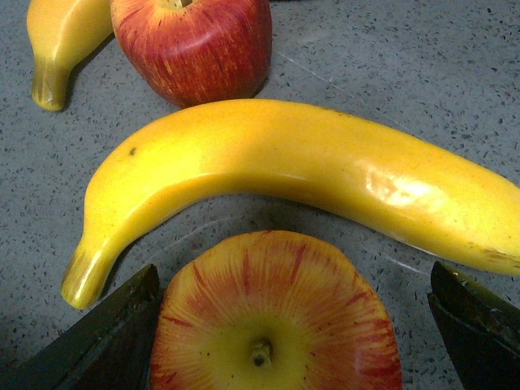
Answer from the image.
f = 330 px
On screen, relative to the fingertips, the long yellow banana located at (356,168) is higher.
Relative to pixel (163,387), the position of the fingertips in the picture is higher.
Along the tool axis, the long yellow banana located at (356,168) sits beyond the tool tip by 3 centimeters.
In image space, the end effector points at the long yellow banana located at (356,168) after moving up.
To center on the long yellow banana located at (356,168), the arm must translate right.
